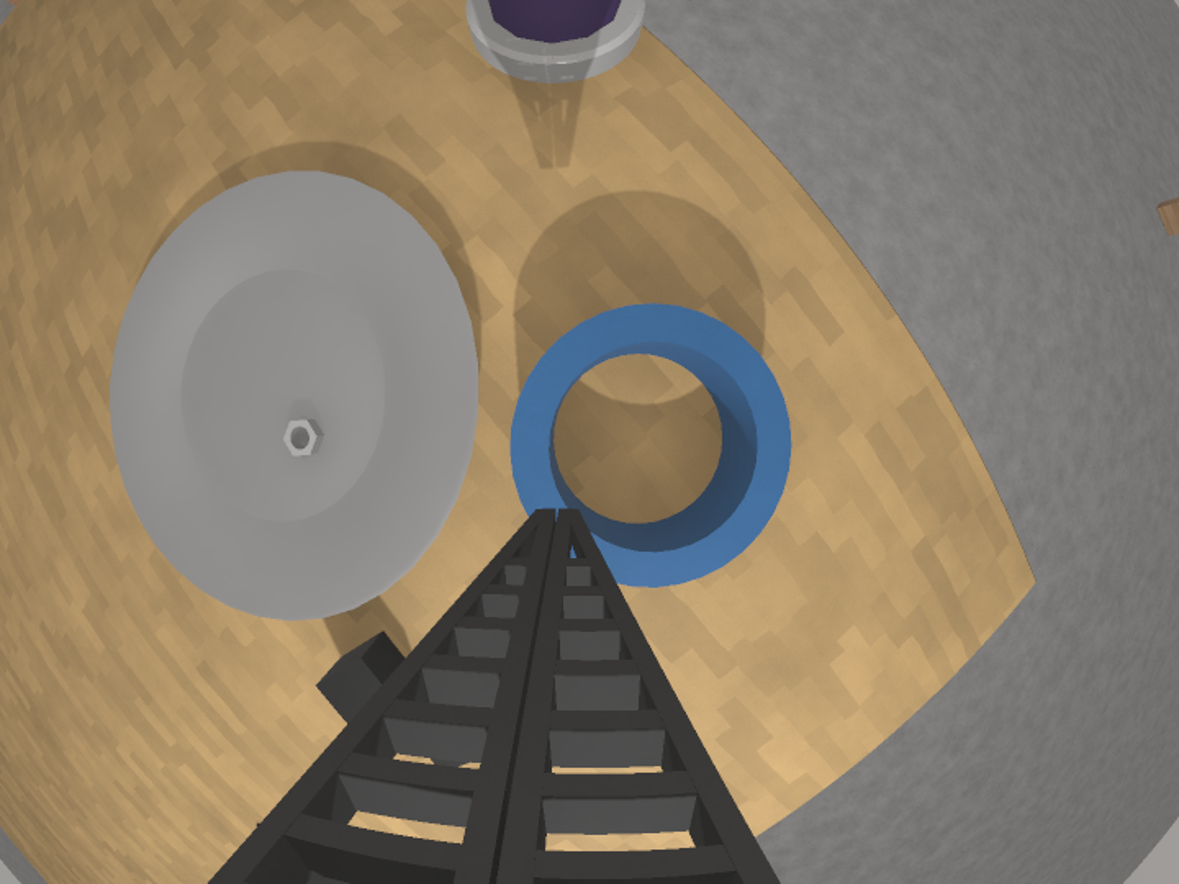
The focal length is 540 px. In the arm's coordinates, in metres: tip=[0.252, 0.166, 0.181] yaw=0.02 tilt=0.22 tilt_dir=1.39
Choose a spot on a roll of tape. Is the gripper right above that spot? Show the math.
Roll of tape: pixel (737, 470)
Where the gripper would land: (564, 467)
Error right in the image: about 0.070 m
Error up in the image: about 0.001 m
Image right, in the arm's axes = (cos(yaw), sin(yaw)) = (cos(0.02), sin(0.02)) = (1.000, 0.020)
Image up, in the arm's axes = (-sin(yaw), cos(yaw)) = (-0.020, 1.000)
Move = error right * image right + error up * image up = 0.070 * (1.000, 0.020) + 0.001 * (-0.020, 1.000) = (0.070, 0.002) m
Goal = tip + move = (0.252, 0.166) + (0.070, 0.002) = (0.322, 0.168) m
Distance to move = sqrt(0.070^2 + 0.002^2) = 0.070 m
Lined up (within 0.02 m)? 0.070 >= 0.02, so no
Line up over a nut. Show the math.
Nut: pixel (295, 442)
Where the gripper would land: (564, 467)
Error right in the image: about -0.126 m
Error up in the image: about 0.013 m
Image right, in the arm's axes = (cos(yaw), sin(yaw)) = (cos(0.02), sin(0.02)) = (1.000, 0.020)
Image up, in the arm's axes = (-sin(yaw), cos(yaw)) = (-0.020, 1.000)
Move = error right * image right + error up * image up = -0.126 * (1.000, 0.020) + 0.013 * (-0.020, 1.000) = (-0.126, 0.010) m
Goal = tip + move = (0.252, 0.166) + (-0.126, 0.010) = (0.126, 0.176) m
Distance to move = sqrt((-0.126)^2 + 0.010^2) = 0.126 m
Lined up to begin with (within 0.02 m)? 0.126 >= 0.02, so no
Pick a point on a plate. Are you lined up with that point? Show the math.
Plate: pixel (275, 352)
Where the gripper would land: (564, 467)
Error right in the image: about -0.139 m
Error up in the image: about 0.056 m
Image right, in the arm's axes = (cos(yaw), sin(yaw)) = (cos(0.02), sin(0.02)) = (1.000, 0.020)
Image up, in the arm's axes = (-sin(yaw), cos(yaw)) = (-0.020, 1.000)
Move = error right * image right + error up * image up = -0.139 * (1.000, 0.020) + 0.056 * (-0.020, 1.000) = (-0.140, 0.053) m
Goal = tip + move = (0.252, 0.166) + (-0.140, 0.053) = (0.112, 0.219) m
Distance to move = sqrt((-0.140)^2 + 0.053^2) = 0.150 m
Lined up (within 0.02 m)? 0.150 >= 0.02, so no
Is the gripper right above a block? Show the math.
Block: pixel (359, 675)
Where the gripper would land: (564, 467)
Error right in the image: about -0.093 m
Error up in the image: about -0.090 m
Image right, in the arm's axes = (cos(yaw), sin(yaw)) = (cos(0.02), sin(0.02)) = (1.000, 0.020)
Image up, in the arm's axes = (-sin(yaw), cos(yaw)) = (-0.020, 1.000)
Move = error right * image right + error up * image up = -0.093 * (1.000, 0.020) + (-0.090) * (-0.020, 1.000) = (-0.091, -0.092) m
Goal = tip + move = (0.252, 0.166) + (-0.091, -0.092) = (0.161, 0.074) m
Distance to move = sqrt((-0.091)^2 + (-0.092)^2) = 0.129 m
Lined up (within 0.02 m)? 0.129 >= 0.02, so no
